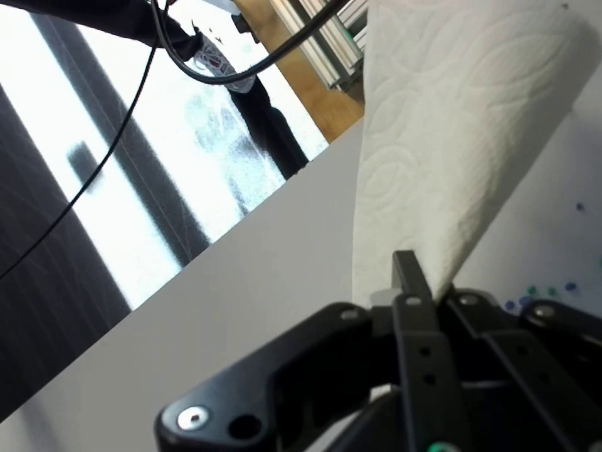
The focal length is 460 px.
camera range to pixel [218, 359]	0.33 m
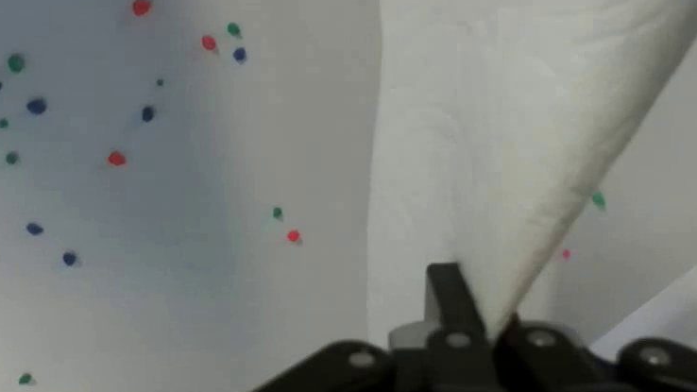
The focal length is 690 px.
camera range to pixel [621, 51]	0.14 m
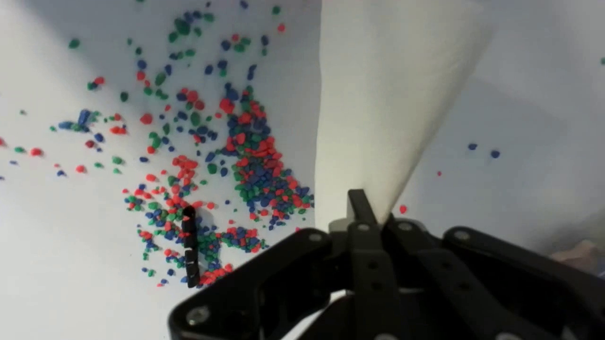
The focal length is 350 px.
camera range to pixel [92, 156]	0.27 m
